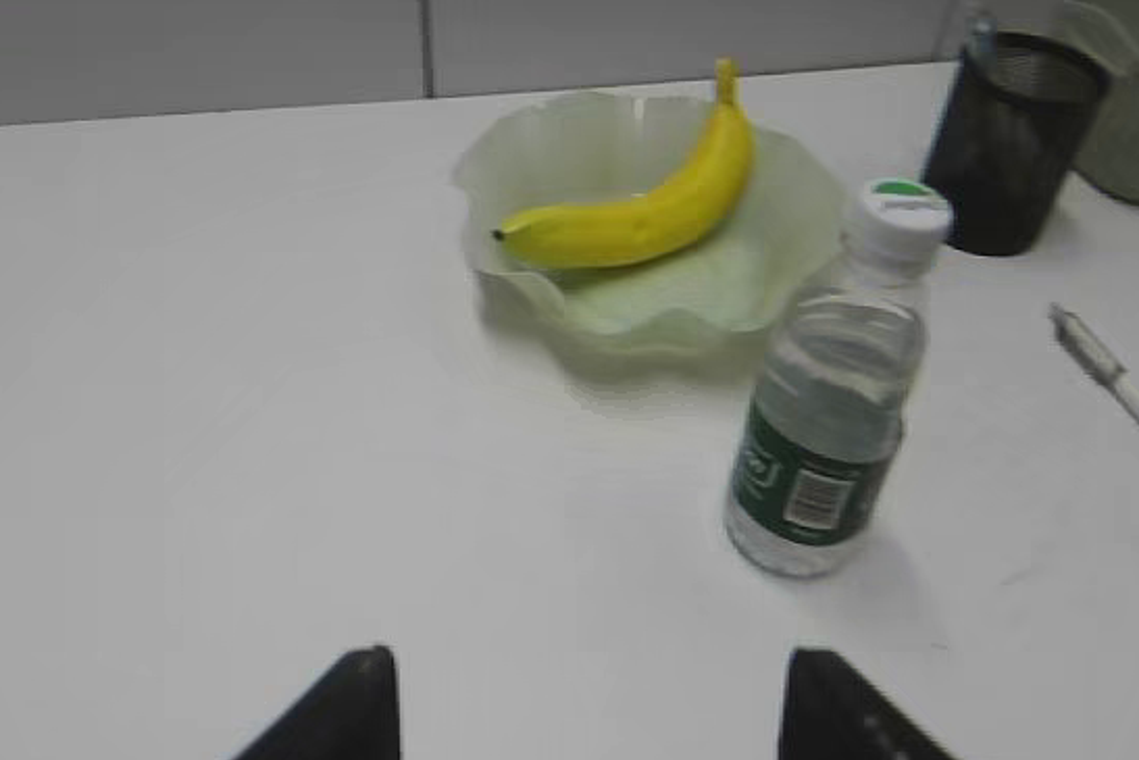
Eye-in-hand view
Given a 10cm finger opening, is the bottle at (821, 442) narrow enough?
yes
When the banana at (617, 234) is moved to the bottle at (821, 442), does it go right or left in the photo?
right
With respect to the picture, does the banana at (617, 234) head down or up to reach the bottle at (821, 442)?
down
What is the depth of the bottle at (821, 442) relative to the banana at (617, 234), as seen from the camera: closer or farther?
closer
